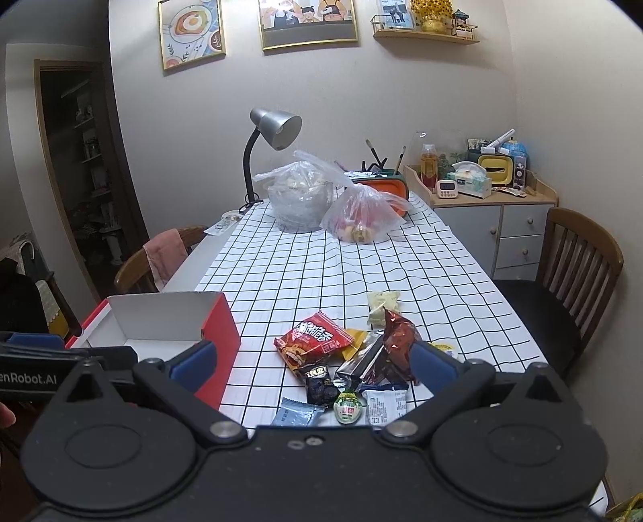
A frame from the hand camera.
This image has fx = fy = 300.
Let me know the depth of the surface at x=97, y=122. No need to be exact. 199 centimetres
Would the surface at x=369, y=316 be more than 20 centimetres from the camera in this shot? yes
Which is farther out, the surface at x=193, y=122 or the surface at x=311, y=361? the surface at x=193, y=122
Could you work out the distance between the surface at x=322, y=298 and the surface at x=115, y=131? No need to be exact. 278 centimetres
